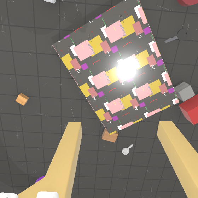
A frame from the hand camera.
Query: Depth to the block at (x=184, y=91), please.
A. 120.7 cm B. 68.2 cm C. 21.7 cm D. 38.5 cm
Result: D
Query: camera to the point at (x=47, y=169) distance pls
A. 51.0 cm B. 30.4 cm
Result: A
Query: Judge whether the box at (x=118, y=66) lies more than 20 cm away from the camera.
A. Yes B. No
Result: A
